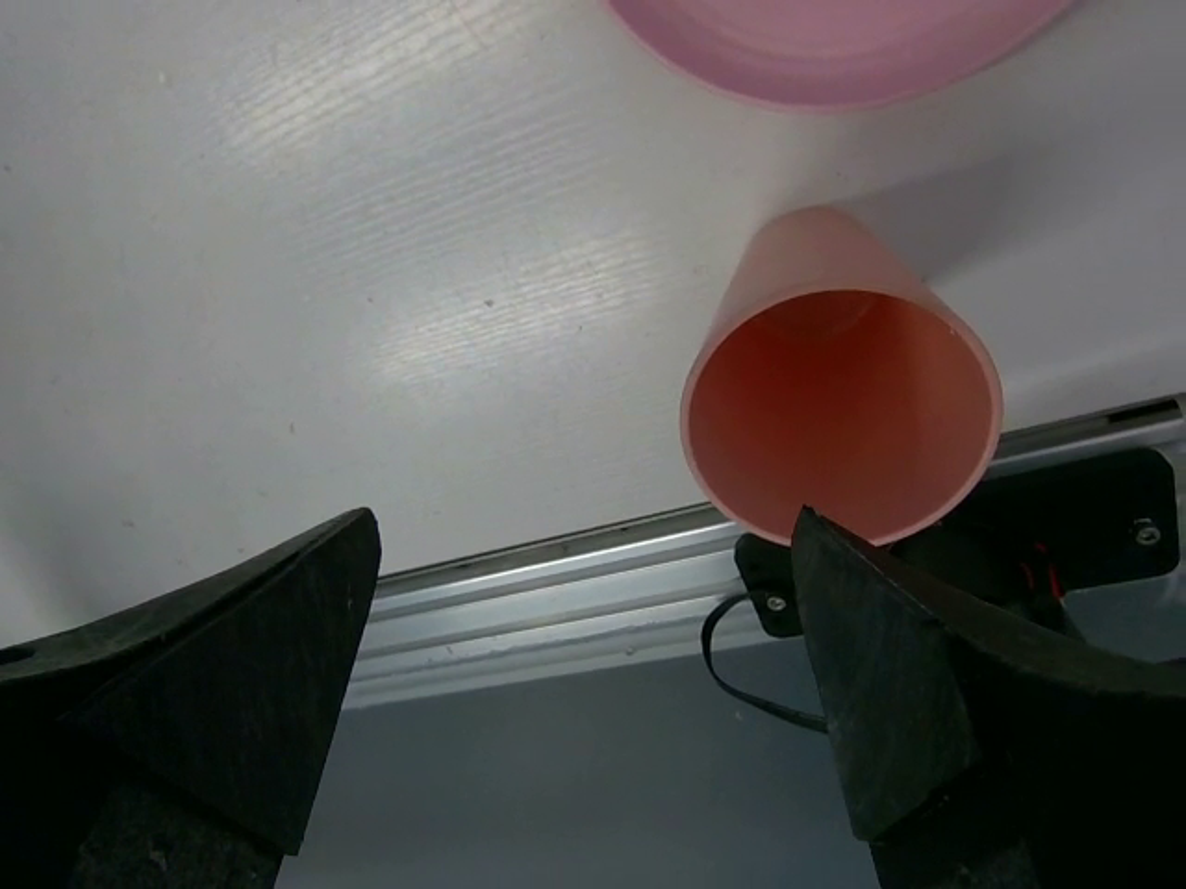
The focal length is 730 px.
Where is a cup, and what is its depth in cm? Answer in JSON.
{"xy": [842, 397], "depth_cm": 28.1}
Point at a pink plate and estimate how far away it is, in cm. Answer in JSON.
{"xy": [792, 54], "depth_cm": 26.3}
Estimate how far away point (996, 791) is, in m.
0.071
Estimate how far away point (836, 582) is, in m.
0.122
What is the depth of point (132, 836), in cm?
7.5
